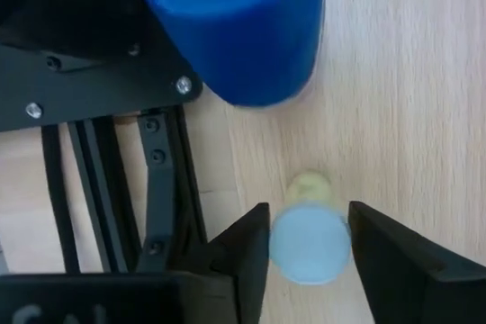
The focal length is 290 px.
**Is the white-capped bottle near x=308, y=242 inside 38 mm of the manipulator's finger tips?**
Yes.

